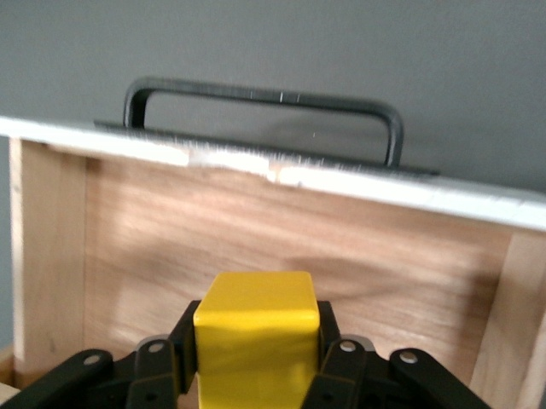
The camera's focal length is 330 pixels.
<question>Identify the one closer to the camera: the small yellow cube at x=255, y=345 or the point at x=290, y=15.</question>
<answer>small yellow cube at x=255, y=345</answer>
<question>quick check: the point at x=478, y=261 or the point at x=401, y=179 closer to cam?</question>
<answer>point at x=401, y=179</answer>
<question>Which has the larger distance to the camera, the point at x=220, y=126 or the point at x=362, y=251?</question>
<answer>point at x=220, y=126</answer>
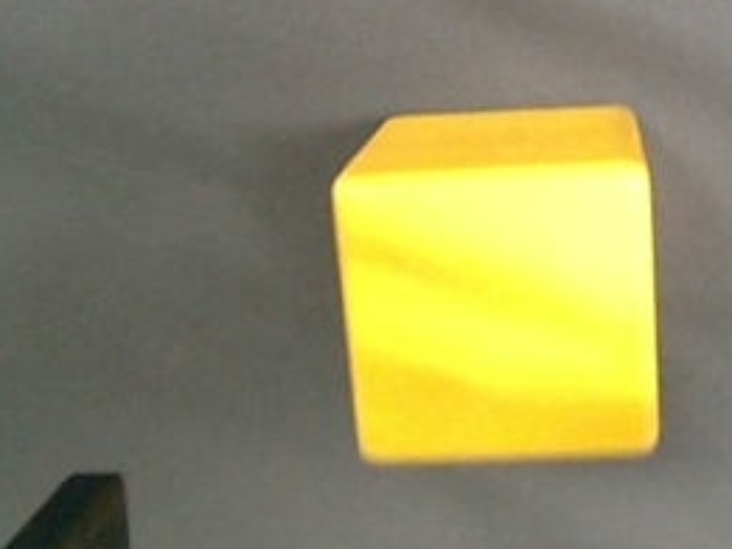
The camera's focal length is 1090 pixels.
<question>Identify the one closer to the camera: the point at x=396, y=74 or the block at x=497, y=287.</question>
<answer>block at x=497, y=287</answer>
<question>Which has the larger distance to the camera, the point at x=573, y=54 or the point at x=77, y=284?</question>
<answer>point at x=77, y=284</answer>
